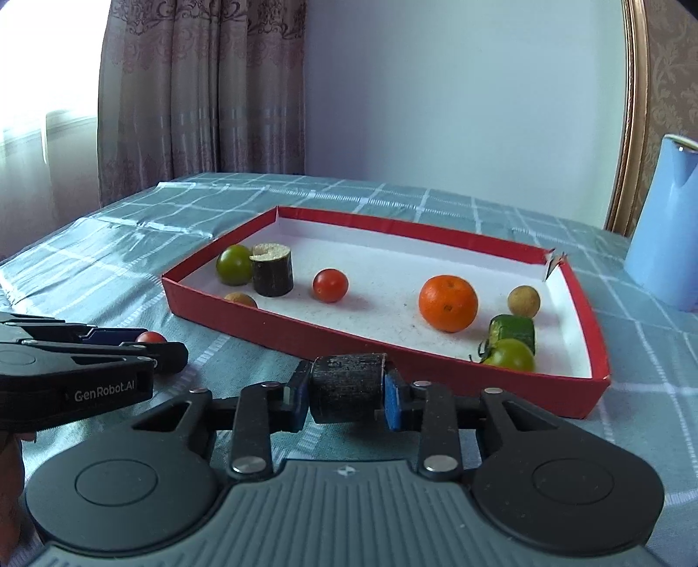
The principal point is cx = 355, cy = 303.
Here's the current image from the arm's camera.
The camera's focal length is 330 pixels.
What are the camera-frame x, y, z coordinates of the dark cylindrical chunk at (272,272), in cm? The axes are x right, y down, z forward.
Answer:
[-5.8, -1.5, 25.5]
